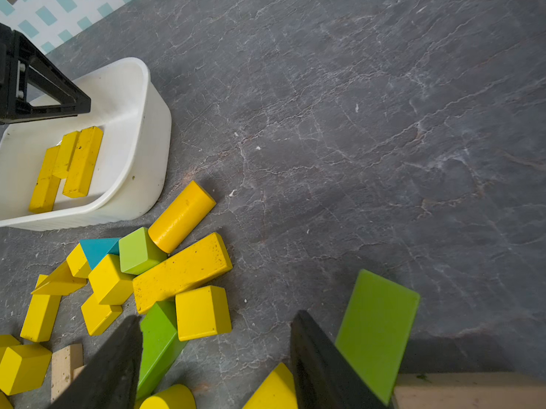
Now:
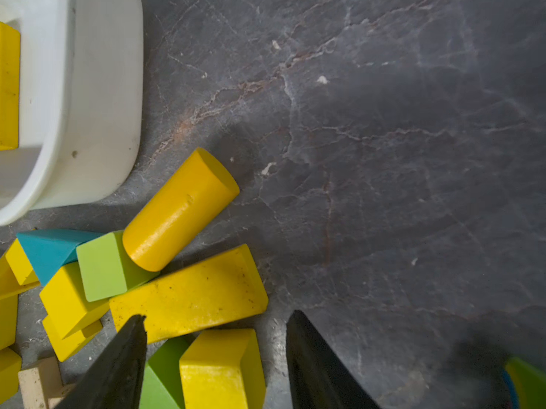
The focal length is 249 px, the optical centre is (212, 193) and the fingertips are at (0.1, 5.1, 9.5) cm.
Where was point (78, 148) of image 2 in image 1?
[135, 175]
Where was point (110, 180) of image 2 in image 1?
[145, 202]
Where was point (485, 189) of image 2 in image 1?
[334, 190]
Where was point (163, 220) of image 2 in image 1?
[174, 218]
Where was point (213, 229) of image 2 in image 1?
[202, 230]
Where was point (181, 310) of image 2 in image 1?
[179, 275]
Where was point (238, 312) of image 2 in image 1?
[212, 269]
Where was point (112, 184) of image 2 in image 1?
[145, 206]
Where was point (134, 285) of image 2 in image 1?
[151, 265]
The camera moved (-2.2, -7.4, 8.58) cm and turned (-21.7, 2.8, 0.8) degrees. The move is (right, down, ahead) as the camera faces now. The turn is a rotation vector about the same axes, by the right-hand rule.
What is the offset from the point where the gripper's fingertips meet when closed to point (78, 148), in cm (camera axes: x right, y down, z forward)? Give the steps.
Same point in image 1: (135, 175)
Lens distortion: small
Without the rotation = (135, 175) rotated by (21.7, -2.8, -0.8) degrees = (111, 73)
Parallax in y = 73 − 148 = -75 px
Pixels from centre = 73 − 193 = -120 px
Depth = (focal length × move down − pixels from centre × move ahead) / parallax = (249 × (-7.4) − (-120) × 8.58) / (-75) = (-1842.6 − (-1029.6)) / (-75) = -813 / (-75) = 10.8 cm
Right of the camera ≈ -5.8 cm
Down from the camera ≈ -1.8 cm
Offset = (right, down, depth) − fingertips = (-5.8, -1.8, 10.8) − (0.1, 5.1, 9.5) = (-5.9, -6.9, 1.3) cm
If I closed now, would that point be between the fingertips? no
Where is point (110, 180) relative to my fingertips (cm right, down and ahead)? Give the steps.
Same point in image 1: (145, 202)
Lens distortion: small
Without the rotation = (145, 202) rotated by (21.7, -2.8, -0.8) degrees = (127, 105)
Parallax in y = 105 − 180 = -75 px
Pixels from centre = 105 − 193 = -88 px
Depth = (focal length × move down − pixels from centre × move ahead) / parallax = (249 × (-7.4) − (-88) × 8.58) / (-75) = (-1842.6 − (-755.04)) / (-75) = -1087.56 / (-75) = 14.5 cm
Right of the camera = (x − centre x) × depth / focal length = (110 − 212) × 14.5 / 249 = -5.9 cm
Down from the camera = (y − centre y) × depth / focal length = (180 − 193) × 14.5 / 249 = -0.8 cm
Offset = (right, down, depth) − fingertips = (-5.9, -0.8, 14.5) − (0.1, 5.1, 9.5) = (-6.0, -5.9, 5.0) cm
If I closed now, would that point be between the fingertips? no
